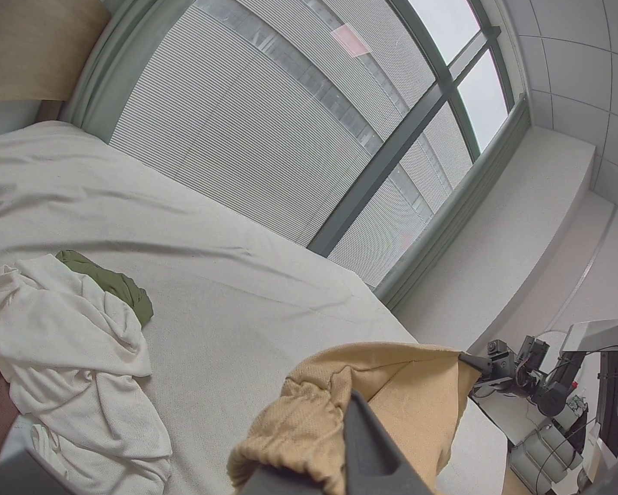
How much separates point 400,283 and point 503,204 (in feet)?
4.29

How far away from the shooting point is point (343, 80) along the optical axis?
1127 millimetres

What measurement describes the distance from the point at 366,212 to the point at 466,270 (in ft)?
3.70

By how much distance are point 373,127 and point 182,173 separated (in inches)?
45.85

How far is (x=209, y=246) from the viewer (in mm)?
599

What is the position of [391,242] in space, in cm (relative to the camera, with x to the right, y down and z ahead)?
(66.7, -5.0, 174.4)

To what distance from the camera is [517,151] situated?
5.553 ft

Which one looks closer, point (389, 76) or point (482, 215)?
point (389, 76)

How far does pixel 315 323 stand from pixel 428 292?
1.72 metres

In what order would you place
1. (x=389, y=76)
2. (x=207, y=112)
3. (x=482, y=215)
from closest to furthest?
1. (x=207, y=112)
2. (x=389, y=76)
3. (x=482, y=215)

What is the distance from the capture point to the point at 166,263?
1.379 ft

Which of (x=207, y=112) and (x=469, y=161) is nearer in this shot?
(x=207, y=112)

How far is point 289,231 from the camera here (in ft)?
4.78

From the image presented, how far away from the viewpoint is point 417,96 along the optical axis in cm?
134.0

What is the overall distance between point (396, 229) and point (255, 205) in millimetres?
1091

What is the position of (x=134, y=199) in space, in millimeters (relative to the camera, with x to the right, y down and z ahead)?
(-485, -143, 540)

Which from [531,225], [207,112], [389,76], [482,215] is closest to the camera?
[207,112]

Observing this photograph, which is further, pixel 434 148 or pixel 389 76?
pixel 434 148

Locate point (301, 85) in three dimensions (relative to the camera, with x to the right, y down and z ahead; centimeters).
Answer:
(-5.4, -86.5, 107.0)

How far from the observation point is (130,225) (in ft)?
1.43

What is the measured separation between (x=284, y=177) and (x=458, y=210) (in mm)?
1523

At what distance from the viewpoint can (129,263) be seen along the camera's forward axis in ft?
1.14

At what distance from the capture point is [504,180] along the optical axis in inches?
67.82
